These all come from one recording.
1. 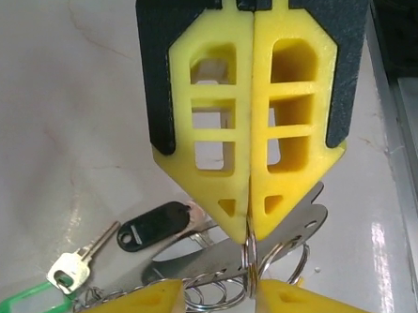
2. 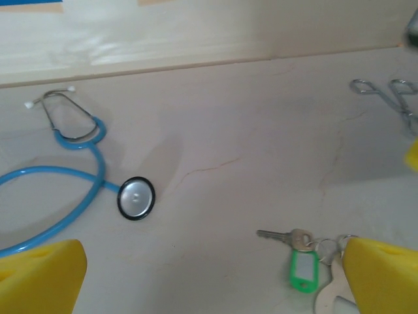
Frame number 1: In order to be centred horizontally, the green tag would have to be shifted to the right.
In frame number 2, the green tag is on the right.
